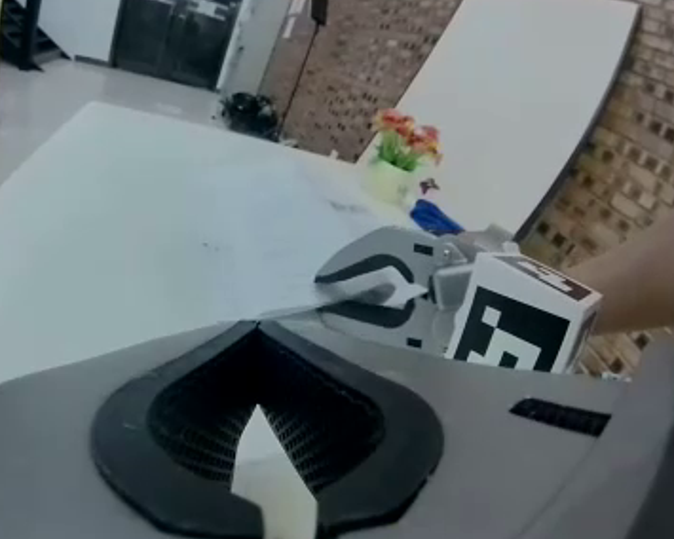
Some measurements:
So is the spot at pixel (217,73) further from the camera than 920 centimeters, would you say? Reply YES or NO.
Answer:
NO
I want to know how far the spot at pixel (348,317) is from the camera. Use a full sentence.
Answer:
The camera is separated from the spot at pixel (348,317) by 25.1 centimeters.
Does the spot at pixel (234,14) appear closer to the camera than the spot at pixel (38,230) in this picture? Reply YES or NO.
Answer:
NO
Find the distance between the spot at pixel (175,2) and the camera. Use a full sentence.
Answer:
Along the camera's viewing axis, the spot at pixel (175,2) is 268.2 centimeters out.
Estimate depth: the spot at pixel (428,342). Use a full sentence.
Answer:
The depth of the spot at pixel (428,342) is 21.4 centimeters.
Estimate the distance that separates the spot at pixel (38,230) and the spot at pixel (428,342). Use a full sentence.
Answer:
A string stretched from the spot at pixel (38,230) to the spot at pixel (428,342) would measure 33.4 centimeters.
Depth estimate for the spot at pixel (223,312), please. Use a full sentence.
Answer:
The estimated depth of the spot at pixel (223,312) from the camera is 23.0 centimeters.
